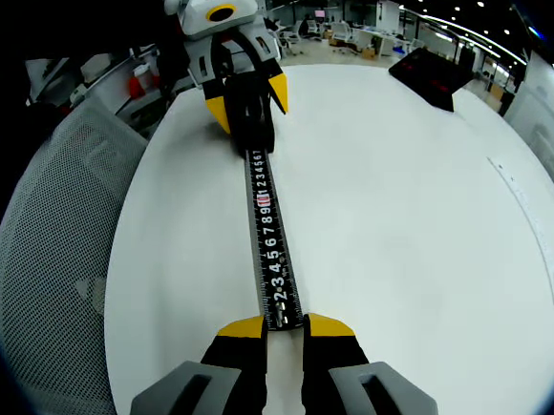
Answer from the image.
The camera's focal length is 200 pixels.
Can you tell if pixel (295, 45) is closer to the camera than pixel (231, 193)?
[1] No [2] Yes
[1] No

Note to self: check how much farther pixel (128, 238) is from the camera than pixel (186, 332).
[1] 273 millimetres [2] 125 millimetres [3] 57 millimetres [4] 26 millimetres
[3] 57 millimetres

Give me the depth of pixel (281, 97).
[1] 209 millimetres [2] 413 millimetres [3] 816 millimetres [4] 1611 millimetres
[1] 209 millimetres

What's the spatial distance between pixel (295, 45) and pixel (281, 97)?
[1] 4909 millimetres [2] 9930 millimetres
[1] 4909 millimetres

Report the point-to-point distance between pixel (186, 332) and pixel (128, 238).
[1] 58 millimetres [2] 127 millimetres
[2] 127 millimetres

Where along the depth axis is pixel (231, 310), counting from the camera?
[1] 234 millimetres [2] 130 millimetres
[2] 130 millimetres

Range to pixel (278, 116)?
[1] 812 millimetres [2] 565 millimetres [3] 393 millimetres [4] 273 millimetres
[4] 273 millimetres

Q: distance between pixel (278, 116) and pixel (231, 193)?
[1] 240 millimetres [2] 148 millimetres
[2] 148 millimetres

